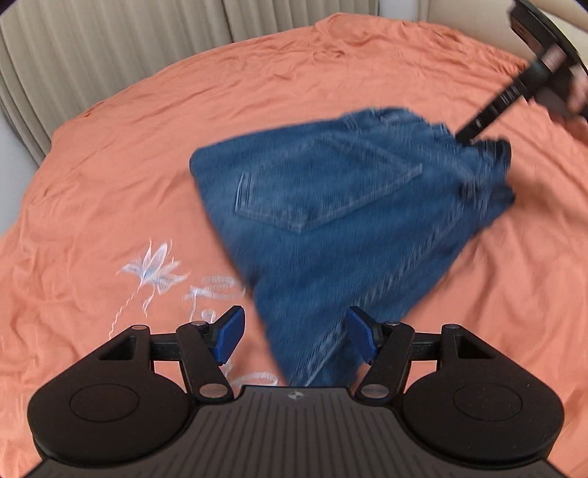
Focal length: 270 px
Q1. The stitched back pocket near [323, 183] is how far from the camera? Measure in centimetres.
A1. About 22.2 cm.

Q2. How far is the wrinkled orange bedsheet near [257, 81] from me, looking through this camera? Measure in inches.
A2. That's 20.1 in.

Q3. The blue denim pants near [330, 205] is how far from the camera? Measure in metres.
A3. Close to 0.203 m.

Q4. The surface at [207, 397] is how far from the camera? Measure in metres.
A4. 0.057 m.

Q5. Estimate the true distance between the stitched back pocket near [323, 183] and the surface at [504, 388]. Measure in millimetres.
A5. ~197 mm

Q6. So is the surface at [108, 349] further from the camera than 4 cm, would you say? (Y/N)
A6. Y.

